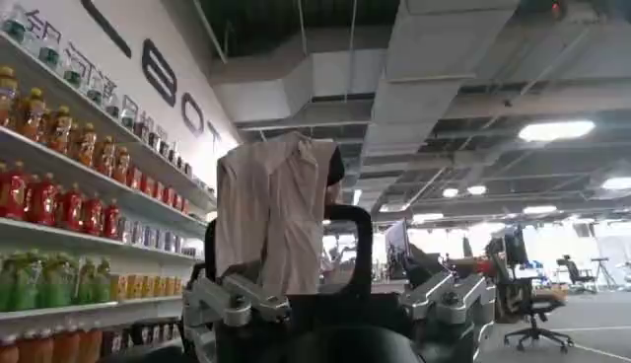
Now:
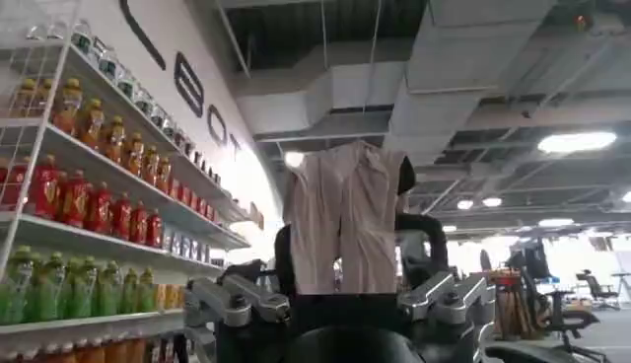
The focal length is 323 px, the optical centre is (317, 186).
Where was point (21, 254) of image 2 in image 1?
out of view
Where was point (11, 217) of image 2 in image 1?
out of view
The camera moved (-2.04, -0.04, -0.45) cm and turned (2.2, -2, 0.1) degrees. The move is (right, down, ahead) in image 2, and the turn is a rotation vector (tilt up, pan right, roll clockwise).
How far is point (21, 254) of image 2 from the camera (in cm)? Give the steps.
In image 1: out of view, so can't triangulate
Depth by eye ≈ 81.6 cm
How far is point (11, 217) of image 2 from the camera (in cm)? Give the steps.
In image 1: out of view, so can't triangulate
Depth by eye ≈ 74.6 cm
